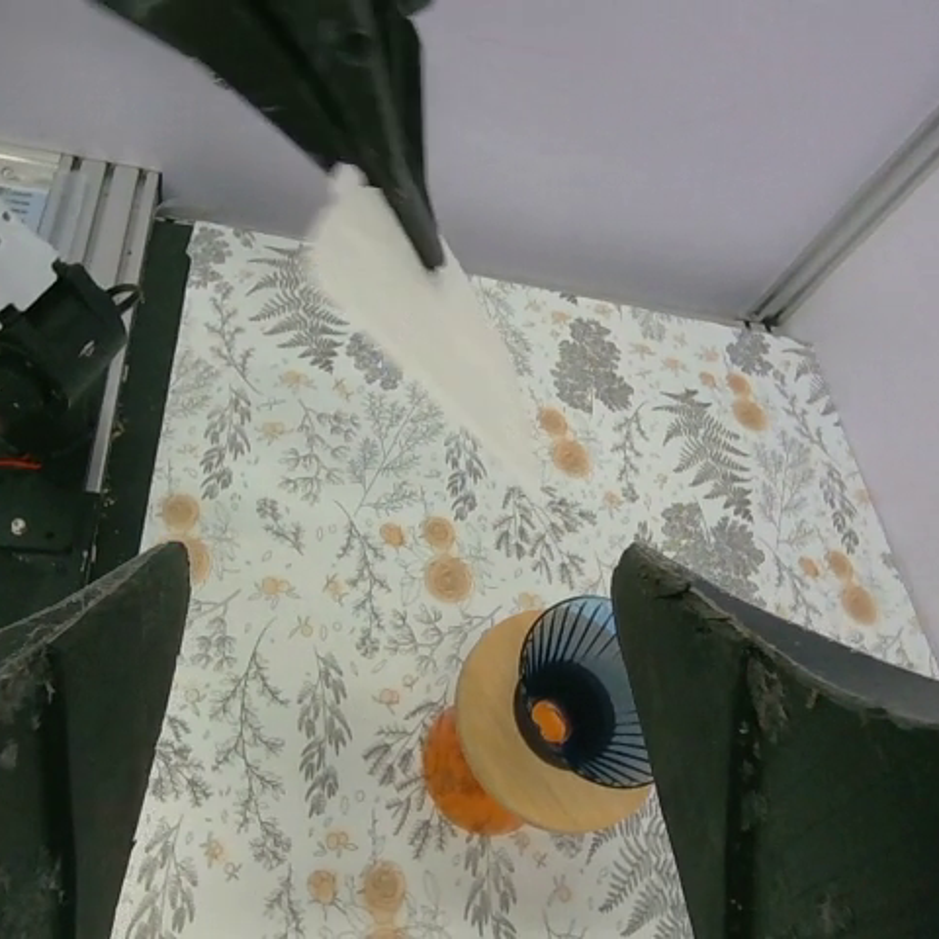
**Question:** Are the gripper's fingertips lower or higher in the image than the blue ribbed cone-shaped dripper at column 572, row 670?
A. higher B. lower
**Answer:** A. higher

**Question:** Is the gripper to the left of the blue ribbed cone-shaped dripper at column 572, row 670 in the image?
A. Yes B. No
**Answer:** A. Yes

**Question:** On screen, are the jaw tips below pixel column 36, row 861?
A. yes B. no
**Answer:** B. no

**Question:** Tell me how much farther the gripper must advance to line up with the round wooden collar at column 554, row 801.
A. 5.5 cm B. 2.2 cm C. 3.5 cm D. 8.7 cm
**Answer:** C. 3.5 cm

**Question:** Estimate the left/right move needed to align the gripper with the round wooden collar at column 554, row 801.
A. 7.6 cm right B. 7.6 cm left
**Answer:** A. 7.6 cm right

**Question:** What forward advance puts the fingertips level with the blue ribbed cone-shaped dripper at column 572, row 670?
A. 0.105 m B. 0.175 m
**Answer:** A. 0.105 m

